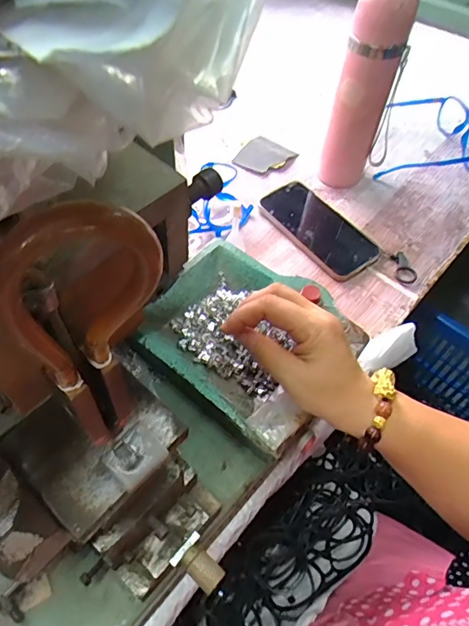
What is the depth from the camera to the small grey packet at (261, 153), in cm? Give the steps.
Edge pixels: (232, 162), (298, 154)
Actual size parallel to the image plane ≈ 9.7 cm
Apparent size = √((298 - 232)² + (162 - 154)²) = 66 px
Focal length ≈ 450 px
Depth = focal length · actual size / apparent size = 450 · 9.7 / 66 = 66.1 cm
